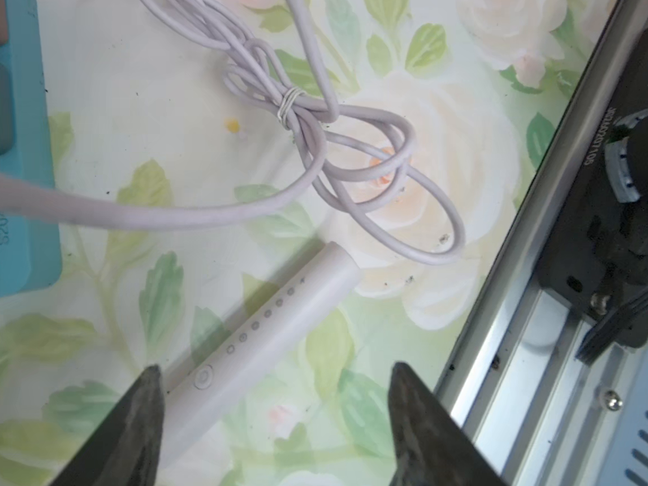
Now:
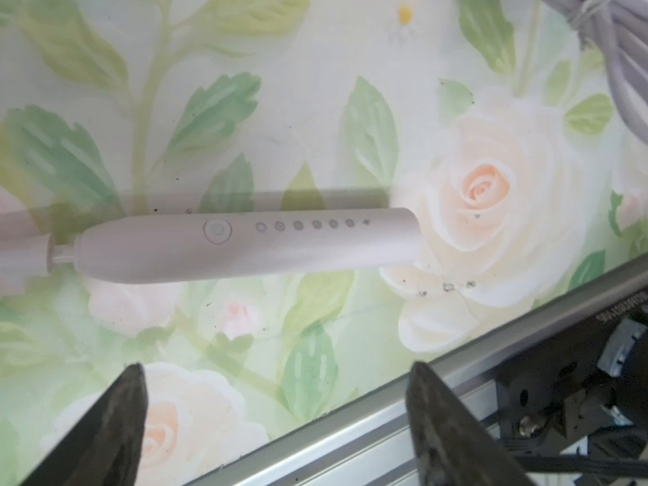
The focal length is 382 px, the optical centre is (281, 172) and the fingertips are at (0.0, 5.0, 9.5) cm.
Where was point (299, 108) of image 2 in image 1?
[211, 243]
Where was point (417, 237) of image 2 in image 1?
[349, 257]
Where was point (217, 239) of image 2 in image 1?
[205, 384]
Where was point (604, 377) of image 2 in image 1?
[631, 207]
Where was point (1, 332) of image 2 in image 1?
out of view
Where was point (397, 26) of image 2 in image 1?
[234, 136]
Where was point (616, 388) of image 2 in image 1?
out of view
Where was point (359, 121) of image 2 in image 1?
[258, 213]
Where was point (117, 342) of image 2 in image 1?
out of view
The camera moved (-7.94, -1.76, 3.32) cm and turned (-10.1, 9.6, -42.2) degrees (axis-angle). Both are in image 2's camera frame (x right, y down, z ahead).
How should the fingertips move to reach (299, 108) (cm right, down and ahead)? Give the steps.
Same point in image 1: (211, 243)
Lens distortion: small
Corrected for the turn = (211, 243) rotated by (10.1, -9.6, 42.2) degrees = (141, 91)
Disparity in x = 141 - 299 = -158 px
Pixels from centre = 141 - 281 = -140 px
Depth = (focal length * move right - pixels from centre * move ahead) / disparity = (382 * (-7.94) - (-140) * 3.32) / (-158) = (-3033.08 - (-464.8)) / (-158) = -2568.28 / (-158) = 16.3 cm
Right of the camera = (x - centre x) * depth / focal length = (299 - 281) * 16.3 / 382 = 0.8 cm
Down from the camera = (y - centre y) * depth / focal length = (108 - 172) * 16.3 / 382 = -2.7 cm
Offset = (right, down, depth) - fingertips = (0.8, -2.7, 16.3) - (0.0, 5.0, 9.5) = (0.8, -7.7, 6.8) cm
Is that point where the fingertips would close? no
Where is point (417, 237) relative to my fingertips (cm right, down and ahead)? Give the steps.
Same point in image 1: (349, 257)
Lens distortion: small
Corrected for the turn = (349, 257) rotated by (10.1, -9.6, 42.2) degrees = (240, 194)
Disparity in x = 240 - 417 = -177 px
Pixels from centre = 240 - 281 = -41 px
Depth = (focal length * move right - pixels from centre * move ahead) / disparity = (382 * (-7.94) - (-41) * 3.32) / (-177) = (-3033.08 - (-136.12)) / (-177) = -2896.96 / (-177) = 16.4 cm
Right of the camera ~ 5.8 cm
Down from the camera ~ 2.6 cm
Offset = (right, down, depth) - fingertips = (5.8, 2.6, 16.4) - (0.0, 5.0, 9.5) = (5.8, -2.4, 6.9) cm
Is that point where the fingertips would close? no
